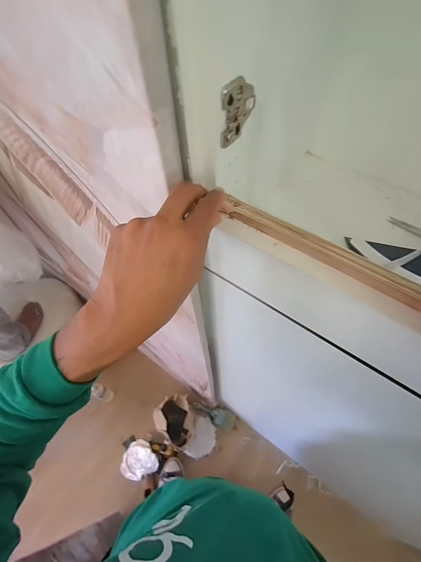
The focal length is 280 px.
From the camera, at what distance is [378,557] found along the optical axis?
38.32 inches

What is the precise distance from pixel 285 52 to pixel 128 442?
1.52m

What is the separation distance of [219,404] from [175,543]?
3.864 feet

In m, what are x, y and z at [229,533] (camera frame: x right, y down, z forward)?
(0.021, 0.280, 0.312)

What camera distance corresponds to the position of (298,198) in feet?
1.51

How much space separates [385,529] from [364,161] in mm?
1595

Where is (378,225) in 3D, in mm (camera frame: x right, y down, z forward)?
(250, -82, 417)

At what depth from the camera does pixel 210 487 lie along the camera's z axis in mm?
417

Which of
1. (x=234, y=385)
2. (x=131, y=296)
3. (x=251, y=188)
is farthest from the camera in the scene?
(x=234, y=385)

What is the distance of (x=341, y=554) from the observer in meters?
1.04

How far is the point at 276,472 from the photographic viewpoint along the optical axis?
4.090ft

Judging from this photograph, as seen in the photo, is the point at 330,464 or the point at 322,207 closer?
the point at 322,207

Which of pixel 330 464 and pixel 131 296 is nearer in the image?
pixel 131 296

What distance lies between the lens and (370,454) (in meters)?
1.31

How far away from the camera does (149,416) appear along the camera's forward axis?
141.7 cm

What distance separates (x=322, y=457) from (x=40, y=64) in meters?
1.88

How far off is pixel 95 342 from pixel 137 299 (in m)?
0.06

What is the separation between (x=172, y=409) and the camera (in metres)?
1.45

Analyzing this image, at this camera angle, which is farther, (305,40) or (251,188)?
(251,188)

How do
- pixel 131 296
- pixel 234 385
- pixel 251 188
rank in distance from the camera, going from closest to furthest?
pixel 131 296 < pixel 251 188 < pixel 234 385

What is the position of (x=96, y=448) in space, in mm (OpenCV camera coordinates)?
(-552, 807, 1353)

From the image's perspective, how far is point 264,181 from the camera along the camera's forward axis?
1.343ft

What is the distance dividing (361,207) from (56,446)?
155.8cm
